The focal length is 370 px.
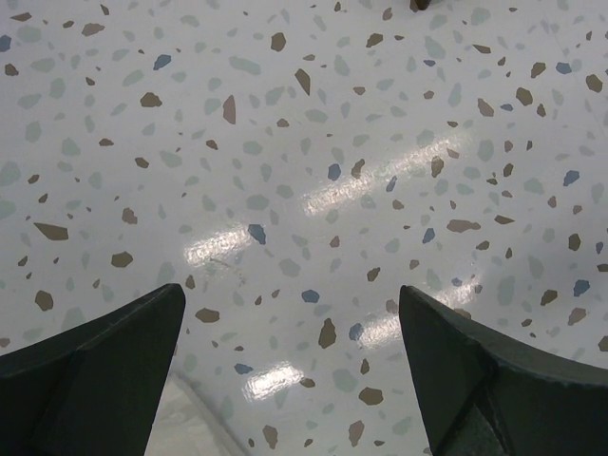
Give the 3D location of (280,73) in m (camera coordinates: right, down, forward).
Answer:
(-0.028, -0.147, 0.346)

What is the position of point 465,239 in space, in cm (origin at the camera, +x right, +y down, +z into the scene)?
(14.3, 0.8, 33.9)

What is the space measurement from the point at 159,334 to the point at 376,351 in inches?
9.65

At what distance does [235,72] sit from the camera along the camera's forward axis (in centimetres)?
34.4

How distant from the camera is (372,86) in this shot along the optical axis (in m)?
0.347

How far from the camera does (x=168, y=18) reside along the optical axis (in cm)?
34.6

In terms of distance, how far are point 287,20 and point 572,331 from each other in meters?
0.393

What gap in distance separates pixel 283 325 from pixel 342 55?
0.256m

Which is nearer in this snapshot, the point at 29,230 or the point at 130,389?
the point at 130,389

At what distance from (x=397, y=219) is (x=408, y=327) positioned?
0.214 metres

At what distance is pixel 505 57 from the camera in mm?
353

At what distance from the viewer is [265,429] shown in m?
0.322

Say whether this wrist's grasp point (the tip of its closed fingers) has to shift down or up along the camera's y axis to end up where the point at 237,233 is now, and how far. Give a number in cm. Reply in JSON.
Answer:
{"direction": "up", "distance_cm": 2.2}

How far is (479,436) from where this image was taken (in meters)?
0.081

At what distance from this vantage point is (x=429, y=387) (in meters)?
0.112

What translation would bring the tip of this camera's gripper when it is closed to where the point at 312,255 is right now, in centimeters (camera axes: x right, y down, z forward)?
(1.0, -0.3, 18.6)

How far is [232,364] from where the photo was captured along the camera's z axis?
1.067ft

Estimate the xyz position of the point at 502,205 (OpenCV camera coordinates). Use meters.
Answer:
(0.179, -0.024, 0.343)

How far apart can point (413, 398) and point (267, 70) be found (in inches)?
12.90

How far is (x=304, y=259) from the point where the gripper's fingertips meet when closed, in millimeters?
186

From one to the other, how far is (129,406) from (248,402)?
0.797ft

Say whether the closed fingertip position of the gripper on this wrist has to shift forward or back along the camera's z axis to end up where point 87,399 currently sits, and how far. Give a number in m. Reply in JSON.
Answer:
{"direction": "back", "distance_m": 0.065}

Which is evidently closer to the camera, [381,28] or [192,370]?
[192,370]

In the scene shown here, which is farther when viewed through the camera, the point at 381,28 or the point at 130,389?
the point at 381,28

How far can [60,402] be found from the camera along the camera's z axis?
0.074 metres
